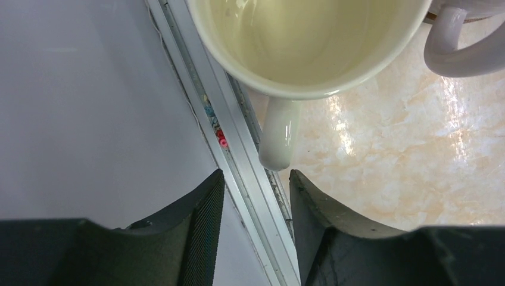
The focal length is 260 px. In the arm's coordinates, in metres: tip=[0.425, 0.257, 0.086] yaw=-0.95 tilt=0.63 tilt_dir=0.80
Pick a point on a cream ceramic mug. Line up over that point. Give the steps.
Cream ceramic mug: at (302, 47)
Where the gripper would land: (266, 148)
Error right in the picture ≈ 0.025 m
Error up in the picture ≈ 0.076 m
Picture right, in the arm's axes = (cos(yaw), sin(yaw)) = (cos(-0.95), sin(-0.95)) = (0.582, -0.813)
Picture up, in the arm's axes = (-sin(yaw), cos(yaw)) = (0.813, 0.582)
Move = error right · picture right + error up · picture up = 0.025 · (0.582, -0.813) + 0.076 · (0.813, 0.582) = (0.076, 0.024) m
Goal = tip + move = (0.425, 0.257) + (0.076, 0.024) = (0.501, 0.281) m
Length of the move = √(0.076² + 0.024²) = 0.080 m
Lined up already (within 0.02 m)? 0.080 ≥ 0.02, so no
